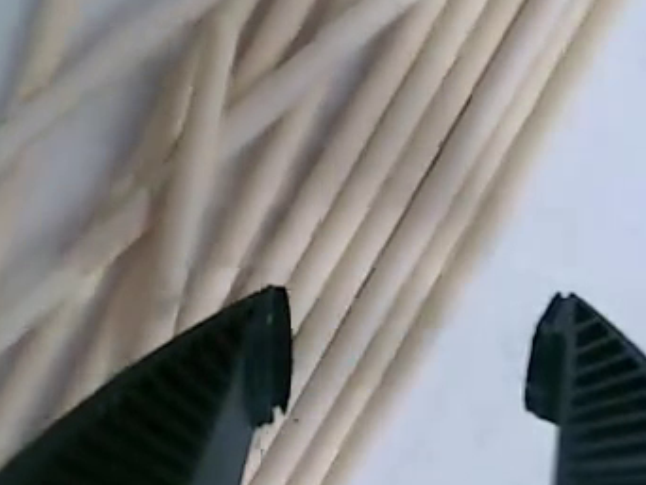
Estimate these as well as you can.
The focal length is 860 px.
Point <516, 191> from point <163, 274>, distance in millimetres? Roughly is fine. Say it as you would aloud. sixty-seven millimetres
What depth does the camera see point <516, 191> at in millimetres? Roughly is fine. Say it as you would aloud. one hundred sixty-two millimetres
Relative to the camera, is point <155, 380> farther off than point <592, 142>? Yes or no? no
